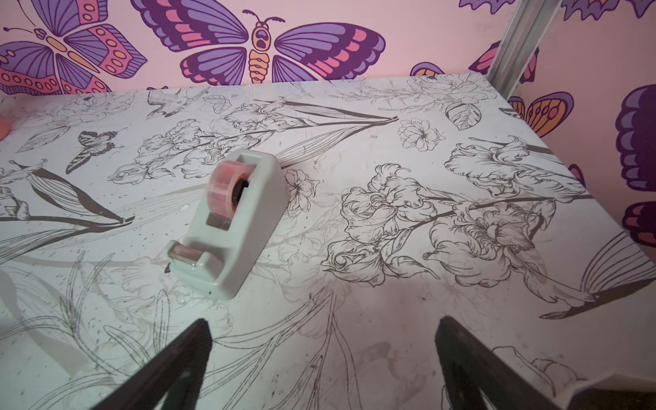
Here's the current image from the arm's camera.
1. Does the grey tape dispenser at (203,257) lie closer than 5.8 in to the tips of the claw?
yes
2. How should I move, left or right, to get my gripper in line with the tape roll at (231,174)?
left
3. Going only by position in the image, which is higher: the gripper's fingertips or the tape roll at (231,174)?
the tape roll at (231,174)
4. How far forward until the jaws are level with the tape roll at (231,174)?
10.3 cm
